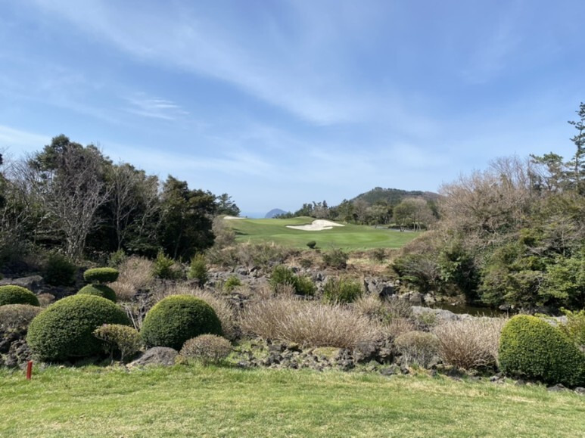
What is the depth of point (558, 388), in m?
6.273
